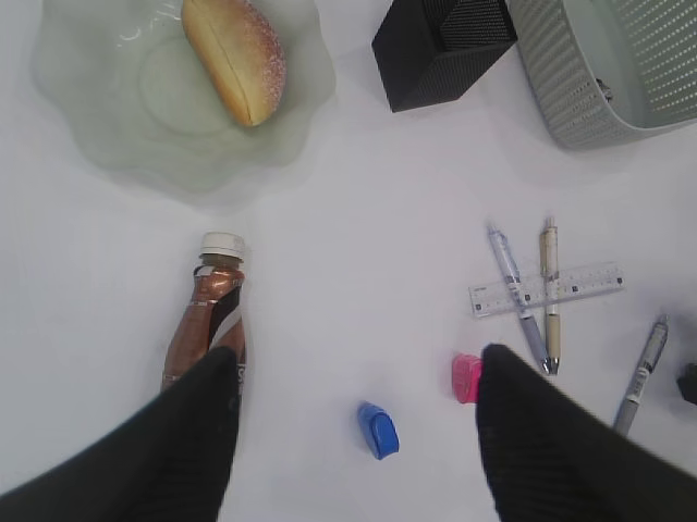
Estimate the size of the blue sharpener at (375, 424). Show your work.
Real size ~ 4.6 cm
Edges: (364, 402), (390, 454)
Apparent size = sqrt((390 - 364)**2 + (454 - 402)**2) = 58 px
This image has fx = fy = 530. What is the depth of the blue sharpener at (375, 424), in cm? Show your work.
Depth = focal length * real size / apparent size = 530 * 4.6 / 58 = 42.0 cm
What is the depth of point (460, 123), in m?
0.516
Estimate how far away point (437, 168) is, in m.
0.502
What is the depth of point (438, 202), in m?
0.496
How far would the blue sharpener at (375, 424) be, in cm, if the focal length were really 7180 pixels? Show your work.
Depth = focal length * real size / apparent size = 7180 * 4.6 / 58 = 569.4 cm
